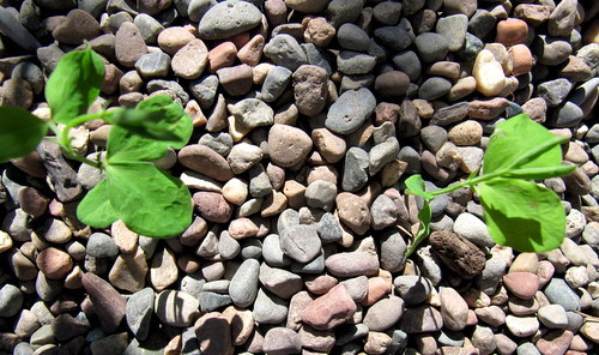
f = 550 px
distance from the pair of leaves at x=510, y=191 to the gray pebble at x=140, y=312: 12.5 cm
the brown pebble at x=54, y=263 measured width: 1.0 cm
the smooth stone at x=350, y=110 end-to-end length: 2.0 cm
